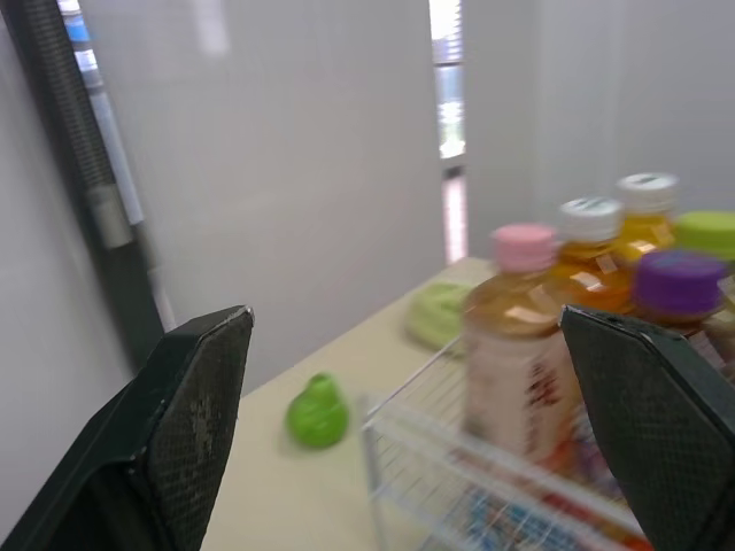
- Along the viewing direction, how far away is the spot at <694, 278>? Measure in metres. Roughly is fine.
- I'd estimate 0.19 metres.
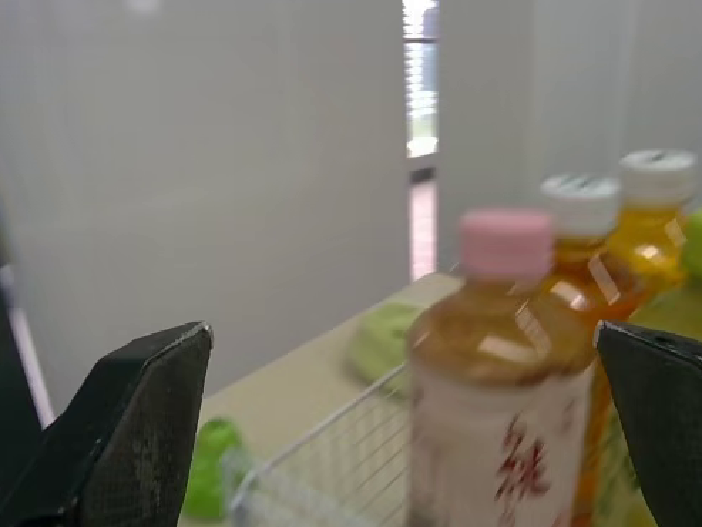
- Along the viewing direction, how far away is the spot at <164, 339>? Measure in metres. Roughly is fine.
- I'd estimate 0.09 metres.
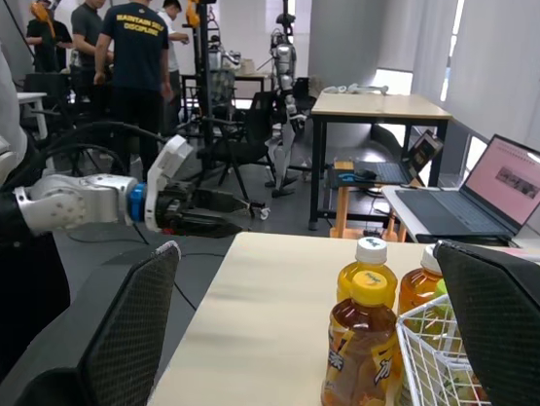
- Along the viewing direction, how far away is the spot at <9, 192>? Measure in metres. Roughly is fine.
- I'd estimate 0.43 metres.
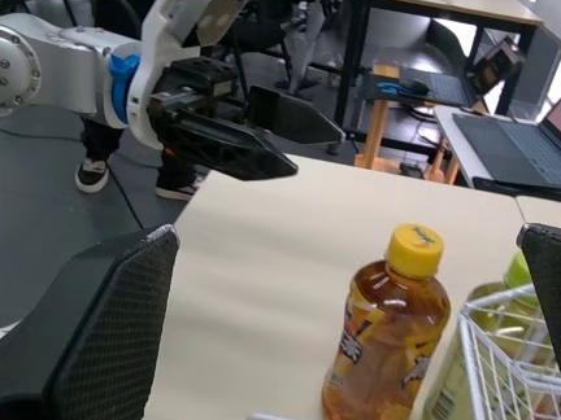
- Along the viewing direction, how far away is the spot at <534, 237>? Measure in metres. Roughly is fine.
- I'd estimate 0.10 metres.
